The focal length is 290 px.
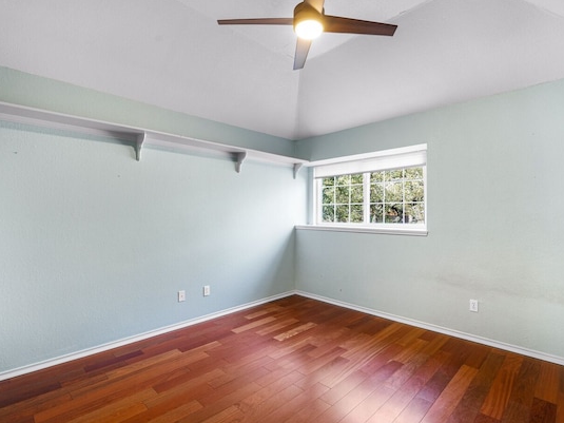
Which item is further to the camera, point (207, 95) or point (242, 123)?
point (242, 123)

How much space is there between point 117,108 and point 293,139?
7.87 ft

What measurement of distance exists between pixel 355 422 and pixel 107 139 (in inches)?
116

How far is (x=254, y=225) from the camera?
3.79 meters

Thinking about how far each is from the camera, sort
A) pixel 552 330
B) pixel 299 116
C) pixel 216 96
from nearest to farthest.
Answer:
pixel 552 330
pixel 216 96
pixel 299 116

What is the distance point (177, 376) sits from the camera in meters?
2.22

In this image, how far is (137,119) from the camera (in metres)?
2.84

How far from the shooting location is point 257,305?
379cm

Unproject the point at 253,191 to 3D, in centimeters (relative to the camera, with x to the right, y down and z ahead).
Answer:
(-37, -26, 379)

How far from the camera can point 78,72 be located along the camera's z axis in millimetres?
2414

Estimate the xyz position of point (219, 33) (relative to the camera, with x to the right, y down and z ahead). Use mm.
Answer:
(-523, -1512, 2468)

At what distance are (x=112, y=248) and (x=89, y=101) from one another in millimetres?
1306

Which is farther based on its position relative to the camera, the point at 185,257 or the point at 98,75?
the point at 185,257

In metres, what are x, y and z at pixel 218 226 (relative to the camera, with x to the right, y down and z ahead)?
(-0.74, 0.18, 3.44)

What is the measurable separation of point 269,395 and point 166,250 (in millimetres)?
1749

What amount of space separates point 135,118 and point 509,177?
3537 mm

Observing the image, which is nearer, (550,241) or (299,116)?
(550,241)

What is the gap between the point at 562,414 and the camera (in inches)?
67.3

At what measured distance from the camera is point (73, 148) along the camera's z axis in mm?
2500

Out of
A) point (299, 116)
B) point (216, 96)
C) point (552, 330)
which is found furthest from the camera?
point (299, 116)

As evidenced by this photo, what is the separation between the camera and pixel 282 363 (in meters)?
2.38

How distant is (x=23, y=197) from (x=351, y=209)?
350cm

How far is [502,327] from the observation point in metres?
2.56
